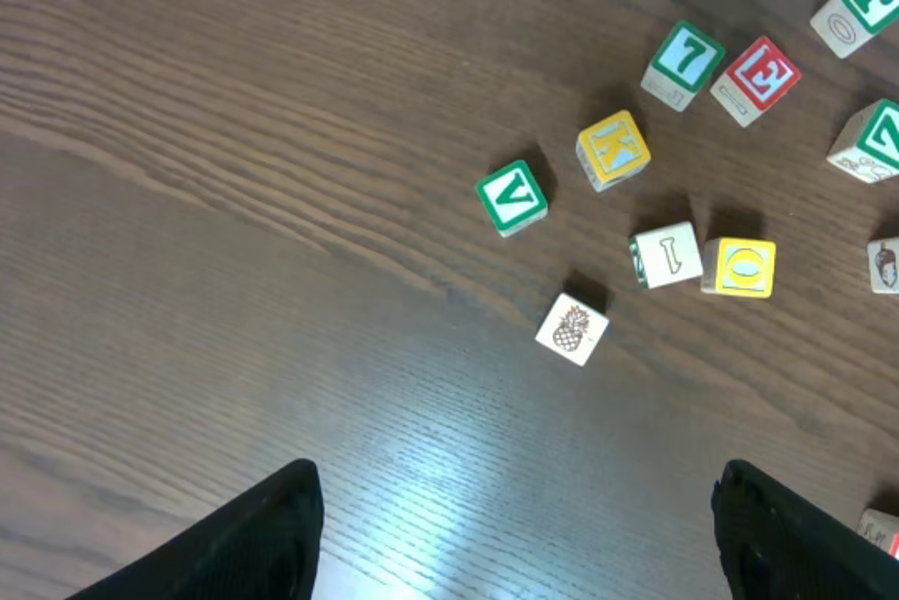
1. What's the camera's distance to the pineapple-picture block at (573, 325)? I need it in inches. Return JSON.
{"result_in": 11}
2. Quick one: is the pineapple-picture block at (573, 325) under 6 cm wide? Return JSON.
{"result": true}
